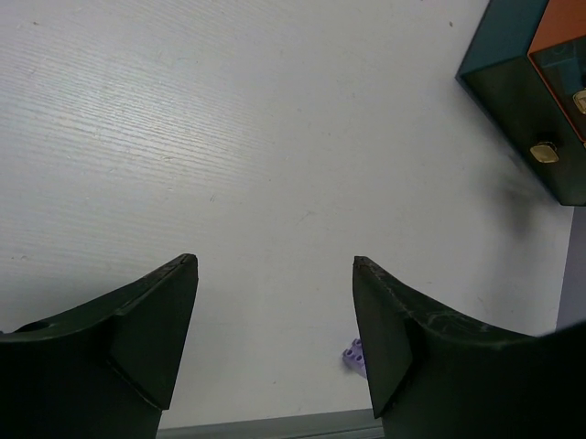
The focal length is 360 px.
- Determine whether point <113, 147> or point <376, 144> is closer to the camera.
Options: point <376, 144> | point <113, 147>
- point <113, 147>
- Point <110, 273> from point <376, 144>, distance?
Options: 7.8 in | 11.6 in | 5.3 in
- 11.6 in
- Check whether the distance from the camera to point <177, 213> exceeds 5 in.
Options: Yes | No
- Yes
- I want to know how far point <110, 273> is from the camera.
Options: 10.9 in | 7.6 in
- 10.9 in
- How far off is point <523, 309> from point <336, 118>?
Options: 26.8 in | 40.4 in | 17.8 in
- 17.8 in
